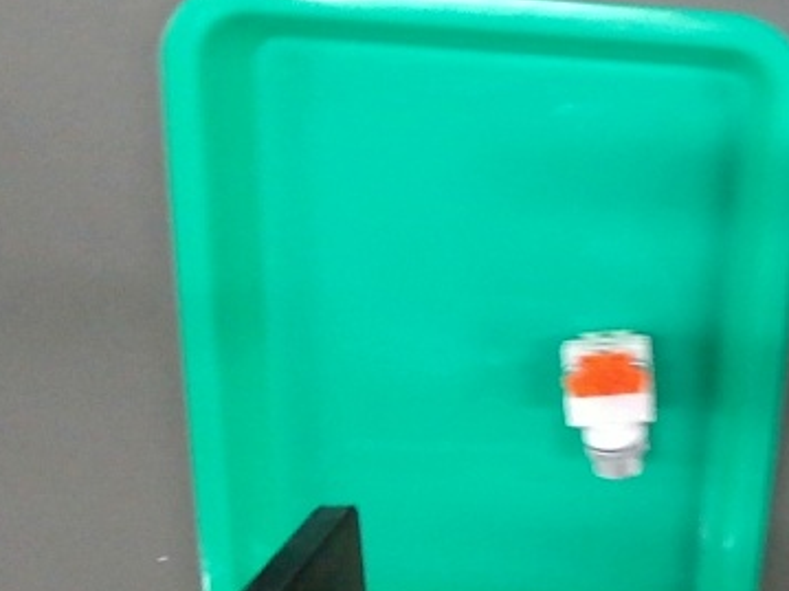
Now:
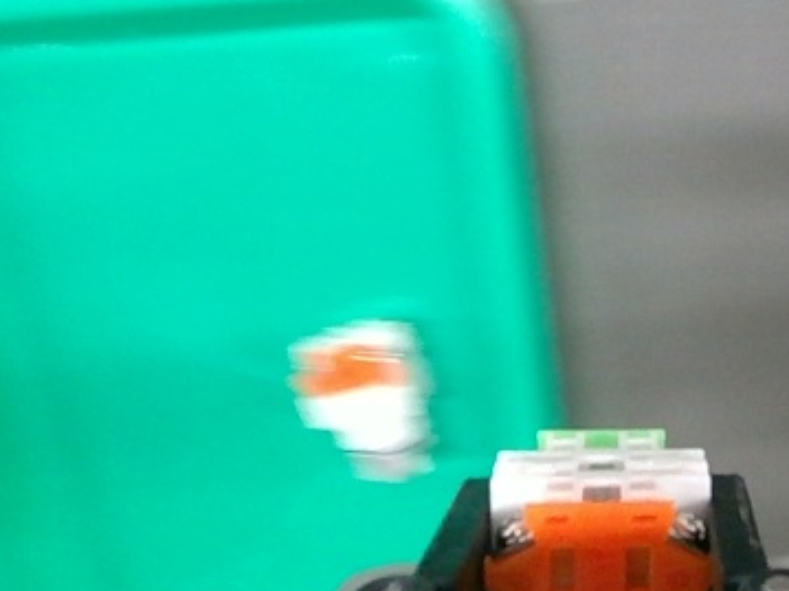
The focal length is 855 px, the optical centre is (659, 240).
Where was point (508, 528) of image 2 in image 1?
moved
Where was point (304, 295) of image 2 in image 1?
[559, 299]
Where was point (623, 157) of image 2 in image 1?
out of view
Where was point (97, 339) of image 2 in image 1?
[356, 314]
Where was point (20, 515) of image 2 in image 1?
[253, 466]
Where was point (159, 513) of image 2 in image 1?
[375, 480]
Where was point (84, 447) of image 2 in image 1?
[319, 410]
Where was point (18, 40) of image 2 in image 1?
[353, 36]
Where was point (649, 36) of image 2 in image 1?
out of view
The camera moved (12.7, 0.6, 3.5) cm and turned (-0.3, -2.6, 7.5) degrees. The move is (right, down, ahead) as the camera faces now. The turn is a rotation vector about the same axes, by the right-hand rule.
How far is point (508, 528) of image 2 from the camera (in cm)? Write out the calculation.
Same point in image 1: it moved, so can't triangulate
Depth: about 13.6 cm
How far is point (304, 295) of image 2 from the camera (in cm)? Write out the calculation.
Same point in image 1: (559, 299)
Lens distortion: small
Without the rotation = (559, 299) rotated by (0.3, 2.6, -7.5) degrees = (606, 304)
Shift in x = 606 - 304 = 302 px
Pixels from centre = 606 - 659 = -53 px
Depth = (focal length * move right - pixels from centre * move ahead) / shift = (855 * 12.7 - (-53) * 3.5) / 302 = (10858.5 - (-185.5)) / 302 = 11044 / 302 = 36.6 cm
